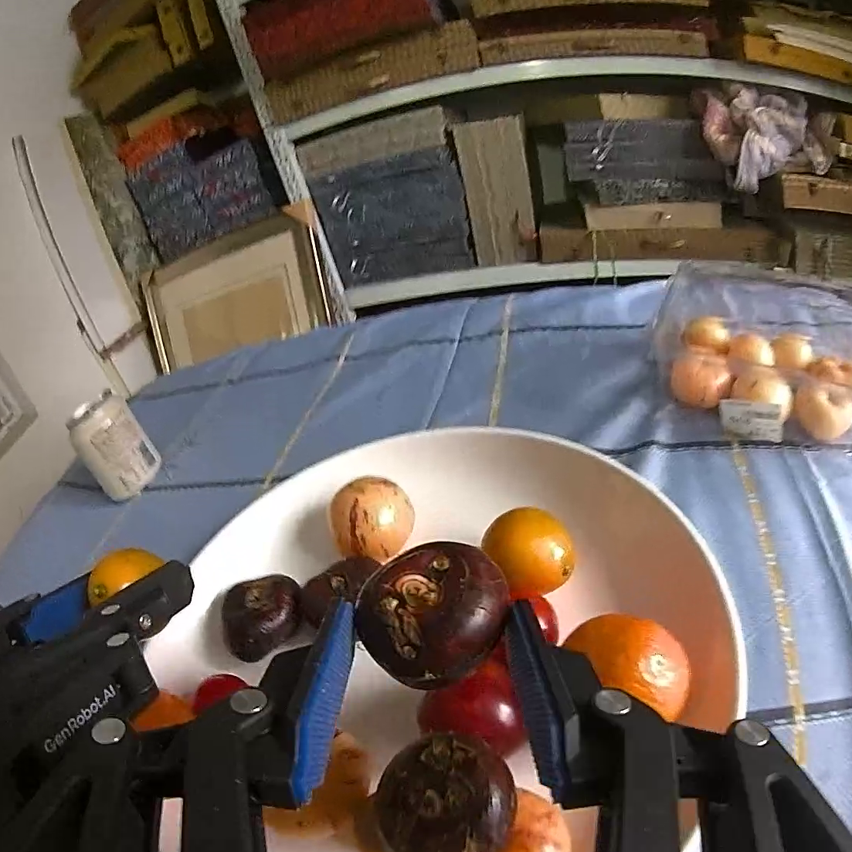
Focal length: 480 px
(1) After a horizontal flip of the picture, which one should I tell a viewer is the rightmost, the orange fruit seen at (635, 656) or the dark purple fruit seen at (429, 615)?
Solution: The dark purple fruit.
(2) With a horizontal ruler's zero at the left edge of the photo, which has the smaller reading, the dark purple fruit seen at (429, 615) or the orange fruit seen at (635, 656)?
Solution: The dark purple fruit.
